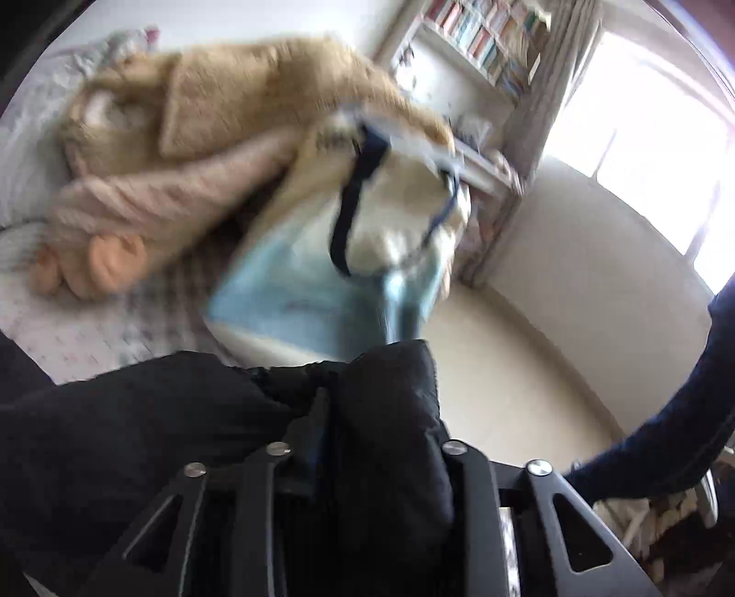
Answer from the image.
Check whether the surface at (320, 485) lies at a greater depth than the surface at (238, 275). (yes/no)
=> no
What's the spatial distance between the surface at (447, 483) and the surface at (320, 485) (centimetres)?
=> 3.6
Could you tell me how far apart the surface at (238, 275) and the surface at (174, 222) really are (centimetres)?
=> 12.4
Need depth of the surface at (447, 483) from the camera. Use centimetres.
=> 6.6
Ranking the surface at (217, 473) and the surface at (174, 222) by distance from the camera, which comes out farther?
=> surface at (174, 222)
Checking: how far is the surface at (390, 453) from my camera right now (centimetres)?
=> 7.7
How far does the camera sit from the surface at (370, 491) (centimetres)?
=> 7.0
